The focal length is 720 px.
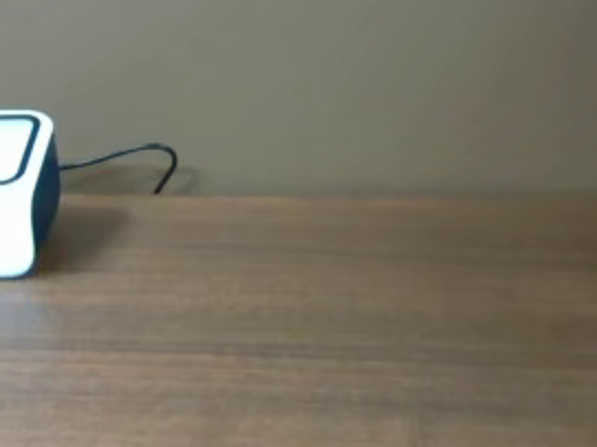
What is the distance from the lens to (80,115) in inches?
24.52

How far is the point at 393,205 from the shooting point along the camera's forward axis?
2.012 ft

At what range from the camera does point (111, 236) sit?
563 mm

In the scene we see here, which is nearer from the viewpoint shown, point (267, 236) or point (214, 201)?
point (267, 236)

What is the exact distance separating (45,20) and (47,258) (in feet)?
0.662

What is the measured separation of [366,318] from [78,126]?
12.72 inches

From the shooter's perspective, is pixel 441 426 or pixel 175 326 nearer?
pixel 441 426

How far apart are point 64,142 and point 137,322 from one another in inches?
9.66

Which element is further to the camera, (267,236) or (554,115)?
(554,115)

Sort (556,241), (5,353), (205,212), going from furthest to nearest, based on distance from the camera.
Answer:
(205,212) > (556,241) > (5,353)

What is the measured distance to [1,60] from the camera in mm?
602

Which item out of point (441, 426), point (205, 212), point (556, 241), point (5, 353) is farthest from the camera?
point (205, 212)

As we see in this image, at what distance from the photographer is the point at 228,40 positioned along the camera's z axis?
1.940 ft

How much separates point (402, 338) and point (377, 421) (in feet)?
0.257

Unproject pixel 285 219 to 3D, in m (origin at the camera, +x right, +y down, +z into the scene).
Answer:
(-0.010, -0.004, 0.592)

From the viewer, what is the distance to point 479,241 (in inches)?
21.98

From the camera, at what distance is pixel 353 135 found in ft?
2.051

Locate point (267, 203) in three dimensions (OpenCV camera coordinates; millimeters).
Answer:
(-26, -17, 619)

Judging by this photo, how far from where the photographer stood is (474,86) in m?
0.603

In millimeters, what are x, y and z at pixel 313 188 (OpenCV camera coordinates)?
(15, -32, 649)

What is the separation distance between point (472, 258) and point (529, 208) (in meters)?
0.114

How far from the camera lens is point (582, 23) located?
578mm

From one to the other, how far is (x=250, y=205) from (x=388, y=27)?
18.9 cm
